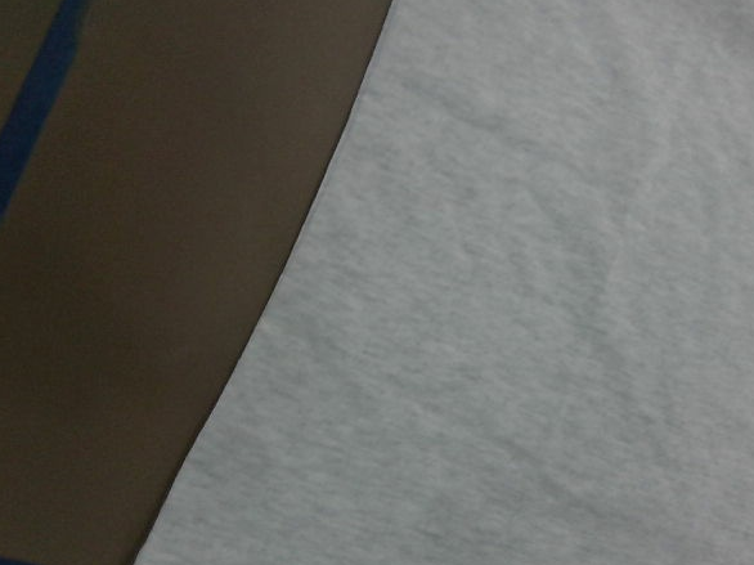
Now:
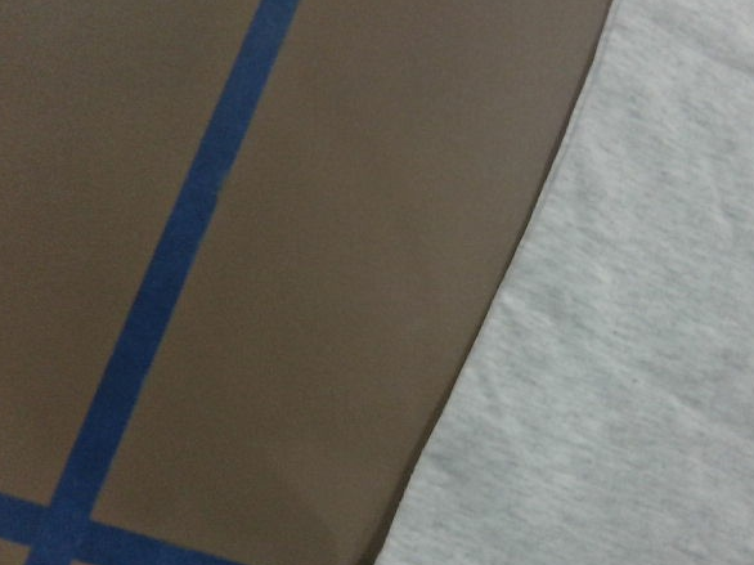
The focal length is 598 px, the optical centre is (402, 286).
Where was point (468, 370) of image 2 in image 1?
[230, 387]
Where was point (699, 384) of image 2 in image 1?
[438, 392]
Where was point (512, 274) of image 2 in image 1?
[271, 305]
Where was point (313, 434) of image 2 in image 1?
[87, 447]
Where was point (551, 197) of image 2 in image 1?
[306, 238]
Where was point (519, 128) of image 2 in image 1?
[281, 179]
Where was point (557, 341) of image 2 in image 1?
[312, 360]
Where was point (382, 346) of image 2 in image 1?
[152, 370]
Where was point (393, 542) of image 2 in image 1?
[155, 537]
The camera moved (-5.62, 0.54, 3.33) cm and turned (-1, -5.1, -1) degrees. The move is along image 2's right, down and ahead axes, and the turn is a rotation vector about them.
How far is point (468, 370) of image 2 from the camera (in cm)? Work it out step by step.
Same point in image 1: (230, 387)
Lens distortion: small
Without the rotation = (230, 387) rotated by (1, 5.1, 1) degrees = (285, 372)
Parallax in x = 285 - 468 = -183 px
Pixels from centre = 285 - 402 = -117 px
Depth = (focal length × move right - pixels from centre × move ahead) / parallax = (598 × (-5.62) - (-117) × 3.33) / (-183) = (-3360.76 - (-389.61)) / (-183) = -2971.15 / (-183) = 16.2 cm
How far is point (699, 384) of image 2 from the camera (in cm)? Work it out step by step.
Same point in image 1: (438, 392)
Lens distortion: small
Without the rotation = (438, 392) rotated by (1, 5.1, 1) degrees = (490, 383)
Parallax in x = 490 - 699 = -209 px
Pixels from centre = 490 - 402 = 88 px
Depth = (focal length × move right - pixels from centre × move ahead) / parallax = (598 × (-5.62) - 88 × 3.33) / (-209) = (-3360.76 - 293.04) / (-209) = -3653.8 / (-209) = 17.5 cm
